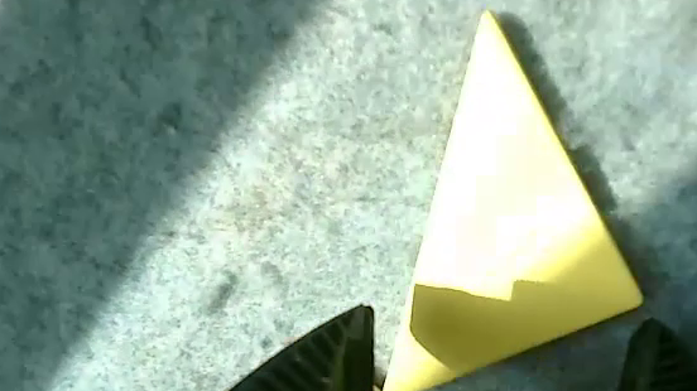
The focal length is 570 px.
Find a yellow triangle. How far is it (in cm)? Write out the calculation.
Pixel: (509, 228)
Edges: (431, 207), (621, 256)
Apparent span = √((621 - 431)² + (256 - 207)²) = 196 px
Real span ≈ 4.3 cm
Depth = focal length × real span / apparent span = 570 × 4.3 / 196 = 12.5 cm
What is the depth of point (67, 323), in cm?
16.8
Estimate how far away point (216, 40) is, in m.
0.132
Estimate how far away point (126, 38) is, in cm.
13.7
